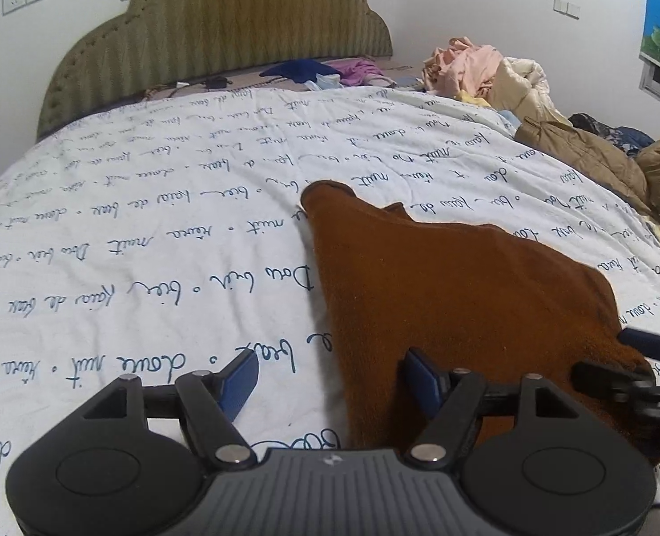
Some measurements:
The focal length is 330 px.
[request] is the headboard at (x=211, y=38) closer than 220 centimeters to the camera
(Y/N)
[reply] Y
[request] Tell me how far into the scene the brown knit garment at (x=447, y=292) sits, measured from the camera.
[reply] The z-distance from the camera to the brown knit garment at (x=447, y=292) is 19.7 centimeters.
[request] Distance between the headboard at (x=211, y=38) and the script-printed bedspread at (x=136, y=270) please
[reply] The headboard at (x=211, y=38) and the script-printed bedspread at (x=136, y=270) sit about 125.5 centimeters from each other.
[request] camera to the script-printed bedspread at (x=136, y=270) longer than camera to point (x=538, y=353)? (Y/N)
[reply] Y
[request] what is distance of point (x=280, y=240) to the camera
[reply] The distance between the lens and point (x=280, y=240) is 28.0 centimeters.
